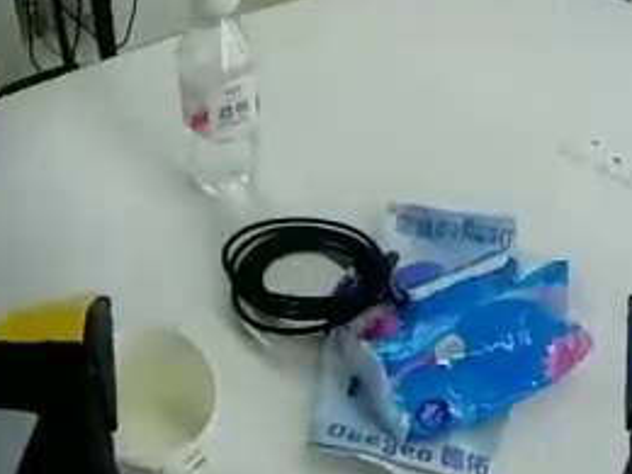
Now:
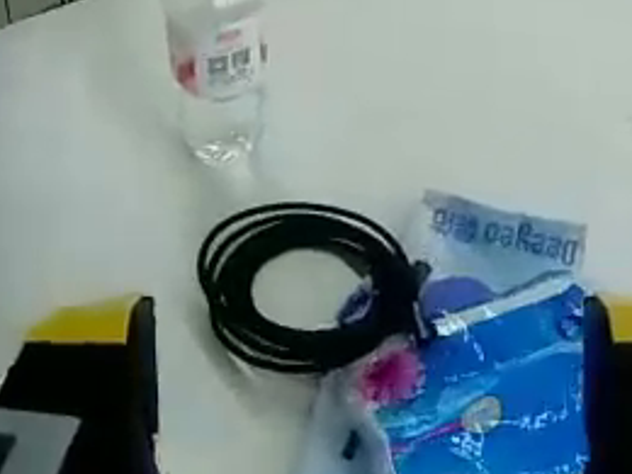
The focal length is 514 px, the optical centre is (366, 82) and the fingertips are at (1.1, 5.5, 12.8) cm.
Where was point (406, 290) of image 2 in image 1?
[382, 273]
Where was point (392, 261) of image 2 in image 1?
[370, 253]
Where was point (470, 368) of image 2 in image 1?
[436, 319]
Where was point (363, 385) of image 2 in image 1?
[357, 339]
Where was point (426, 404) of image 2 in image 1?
[405, 337]
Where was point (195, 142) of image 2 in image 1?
[202, 177]
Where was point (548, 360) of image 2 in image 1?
[492, 304]
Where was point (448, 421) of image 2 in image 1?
[424, 352]
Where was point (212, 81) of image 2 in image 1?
[222, 125]
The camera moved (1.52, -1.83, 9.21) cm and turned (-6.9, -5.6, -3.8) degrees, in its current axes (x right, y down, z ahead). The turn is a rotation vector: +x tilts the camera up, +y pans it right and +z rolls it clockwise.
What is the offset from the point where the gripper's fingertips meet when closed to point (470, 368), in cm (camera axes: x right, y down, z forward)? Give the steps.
Match in image 1: (436, 319)
Lens distortion: too large to triangulate
Depth ≈ 20.1 cm
Right of the camera ≈ 4.6 cm
Down from the camera ≈ 12.8 cm
Offset = (right, down, depth) - fingertips = (4.6, 12.8, 20.1) - (1.1, 5.5, 12.8) = (3.5, 7.3, 7.3) cm
Is that point where the fingertips would close? no
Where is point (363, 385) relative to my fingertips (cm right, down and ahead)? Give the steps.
Match in image 1: (357, 339)
Lens distortion: too large to triangulate
Depth ≈ 19.5 cm
Right of the camera ≈ -0.1 cm
Down from the camera ≈ 13.2 cm
Offset = (right, down, depth) - fingertips = (-0.1, 13.2, 19.5) - (1.1, 5.5, 12.8) = (-1.2, 7.7, 6.7) cm
Is that point where the fingertips would close? no
